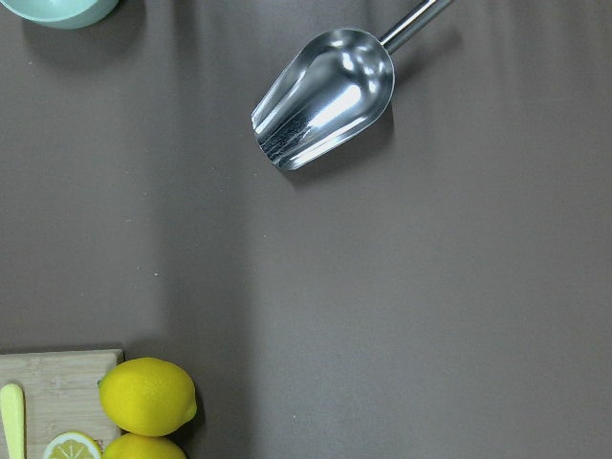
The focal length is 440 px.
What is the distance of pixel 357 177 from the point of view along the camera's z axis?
17.37 inches

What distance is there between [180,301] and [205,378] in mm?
81

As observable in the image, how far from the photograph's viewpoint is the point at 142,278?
0.451 m

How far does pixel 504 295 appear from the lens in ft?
1.408

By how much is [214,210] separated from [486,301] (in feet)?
0.928

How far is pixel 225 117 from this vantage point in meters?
0.452

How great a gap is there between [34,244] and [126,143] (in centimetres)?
14.2

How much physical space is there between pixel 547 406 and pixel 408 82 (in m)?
0.343

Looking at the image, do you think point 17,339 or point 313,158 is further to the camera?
point 17,339

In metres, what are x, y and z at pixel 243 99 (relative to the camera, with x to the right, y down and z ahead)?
(-0.065, -0.131, 0.451)

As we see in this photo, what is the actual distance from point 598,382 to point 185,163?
45.7 cm

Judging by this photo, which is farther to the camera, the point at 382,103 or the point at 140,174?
the point at 140,174

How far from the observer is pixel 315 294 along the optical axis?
1.443 feet

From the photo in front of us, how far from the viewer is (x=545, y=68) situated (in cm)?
43.4

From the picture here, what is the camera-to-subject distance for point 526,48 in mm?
435

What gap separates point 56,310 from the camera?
1.492 ft

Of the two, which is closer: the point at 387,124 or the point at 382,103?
the point at 382,103

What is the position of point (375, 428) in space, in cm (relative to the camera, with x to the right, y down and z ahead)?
(6.7, 19.6, 43.2)

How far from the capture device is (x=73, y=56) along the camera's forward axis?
46.4 centimetres

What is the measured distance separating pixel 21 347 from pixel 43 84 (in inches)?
10.85

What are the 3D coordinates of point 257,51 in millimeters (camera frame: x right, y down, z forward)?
(-51, -181, 452)
